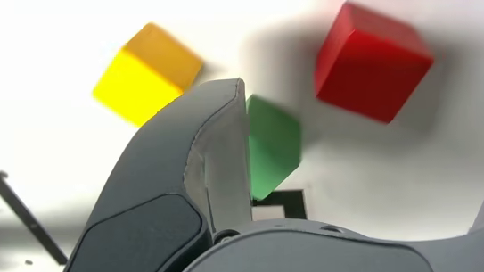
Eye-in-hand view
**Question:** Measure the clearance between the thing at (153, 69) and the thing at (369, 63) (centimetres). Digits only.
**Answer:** 7

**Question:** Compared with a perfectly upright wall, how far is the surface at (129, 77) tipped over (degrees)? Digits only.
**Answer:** 89

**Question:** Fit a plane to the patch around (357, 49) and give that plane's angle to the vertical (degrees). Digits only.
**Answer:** 89

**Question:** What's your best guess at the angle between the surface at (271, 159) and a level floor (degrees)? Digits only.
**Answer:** 4

